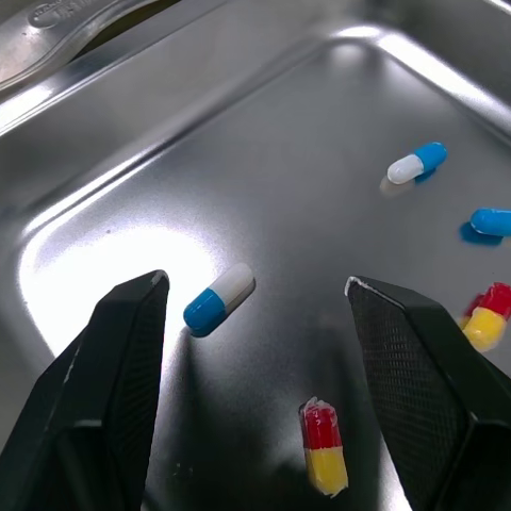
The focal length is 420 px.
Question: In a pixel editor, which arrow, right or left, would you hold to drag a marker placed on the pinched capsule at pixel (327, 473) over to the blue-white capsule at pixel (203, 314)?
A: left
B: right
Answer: A: left

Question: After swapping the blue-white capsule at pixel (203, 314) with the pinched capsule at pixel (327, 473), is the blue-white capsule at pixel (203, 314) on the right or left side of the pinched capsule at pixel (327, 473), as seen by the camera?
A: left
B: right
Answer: B: right

